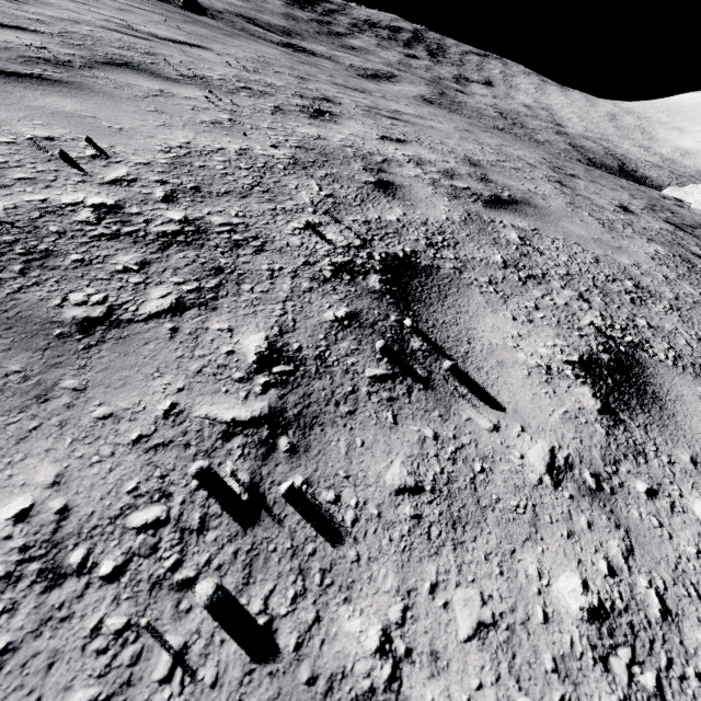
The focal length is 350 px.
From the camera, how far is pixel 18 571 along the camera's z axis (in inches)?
23.6

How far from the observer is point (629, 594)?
839 mm

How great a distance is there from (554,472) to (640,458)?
0.40 metres

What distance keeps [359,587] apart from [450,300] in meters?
1.29

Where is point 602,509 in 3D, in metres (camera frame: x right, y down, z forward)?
(0.72, 0.46, 1.00)

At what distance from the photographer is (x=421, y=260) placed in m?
1.91

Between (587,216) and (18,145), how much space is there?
16.5 feet

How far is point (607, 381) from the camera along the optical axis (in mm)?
1496

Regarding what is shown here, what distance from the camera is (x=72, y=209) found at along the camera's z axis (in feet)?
4.58

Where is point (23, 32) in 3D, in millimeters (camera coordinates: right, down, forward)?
(-3132, -3048, 3357)

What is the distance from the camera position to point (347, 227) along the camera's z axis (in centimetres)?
189

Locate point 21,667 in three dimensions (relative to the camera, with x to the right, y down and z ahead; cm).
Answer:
(-49, 48, 53)

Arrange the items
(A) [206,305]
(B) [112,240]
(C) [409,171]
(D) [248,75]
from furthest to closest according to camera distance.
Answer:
(D) [248,75] > (C) [409,171] > (B) [112,240] > (A) [206,305]

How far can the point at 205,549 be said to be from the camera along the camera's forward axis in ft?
2.28

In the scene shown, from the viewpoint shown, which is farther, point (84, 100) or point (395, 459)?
point (84, 100)

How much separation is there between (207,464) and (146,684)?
34 cm

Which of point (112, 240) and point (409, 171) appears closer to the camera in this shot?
point (112, 240)

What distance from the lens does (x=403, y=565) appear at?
0.76 meters

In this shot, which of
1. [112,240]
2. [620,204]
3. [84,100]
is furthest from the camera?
[620,204]

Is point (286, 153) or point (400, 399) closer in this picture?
point (400, 399)

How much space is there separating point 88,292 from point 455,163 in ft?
14.5

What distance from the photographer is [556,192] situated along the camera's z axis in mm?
4938

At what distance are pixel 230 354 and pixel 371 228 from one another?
1308mm
